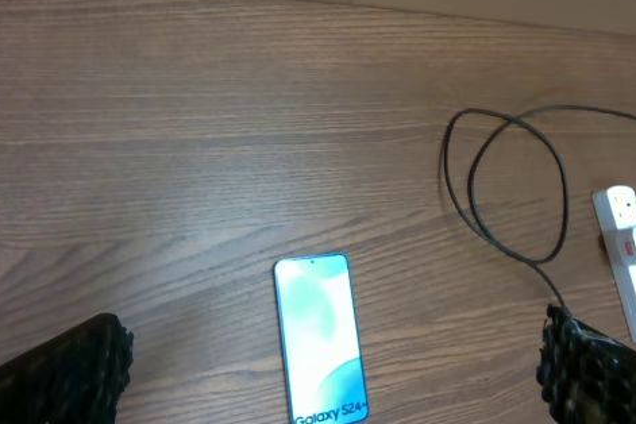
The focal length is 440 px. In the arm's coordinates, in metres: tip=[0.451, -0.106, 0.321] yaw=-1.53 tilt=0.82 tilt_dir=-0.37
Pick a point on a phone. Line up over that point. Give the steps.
Phone: pixel (326, 378)
Going straight down, the gripper lands at: (191, 311)
Offset right in the picture ≈ 0.125 m
Offset up in the picture ≈ -0.060 m
Picture right, in the arm's axes = (cos(yaw), sin(yaw)) = (cos(-1.53), sin(-1.53)) = (0.041, -0.999)
Picture up, in the arm's axes = (-sin(yaw), cos(yaw)) = (0.999, 0.041)
Move = offset right × picture right + offset up × picture up = 0.125 × (0.041, -0.999) + (-0.060) × (0.999, 0.041) = (-0.055, -0.127) m
Goal = tip + move = (0.451, -0.106) + (-0.055, -0.127) = (0.396, -0.233) m
Distance to move = √((-0.055)² + (-0.127)²) = 0.138 m
Already lined up (within 0.02 m)? 0.138 ≥ 0.02, so no
